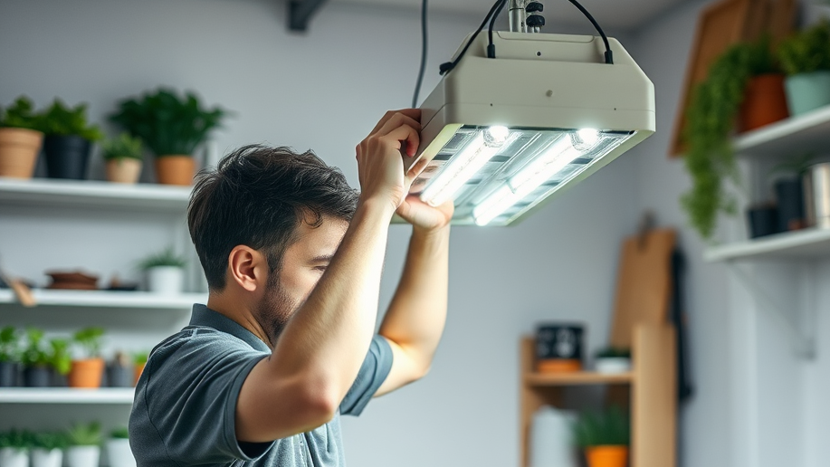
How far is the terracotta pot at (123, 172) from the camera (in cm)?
368.6
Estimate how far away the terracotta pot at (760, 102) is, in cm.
336.9
